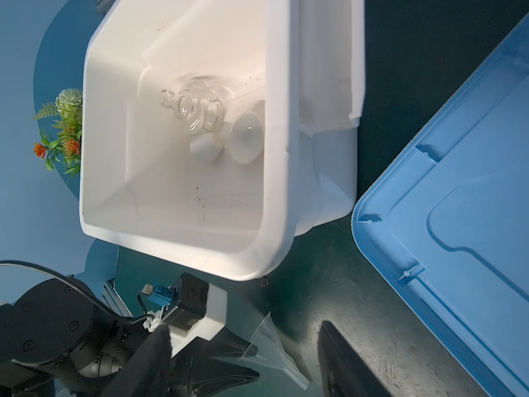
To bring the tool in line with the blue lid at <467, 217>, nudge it right.
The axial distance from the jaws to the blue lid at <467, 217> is 0.095 meters.
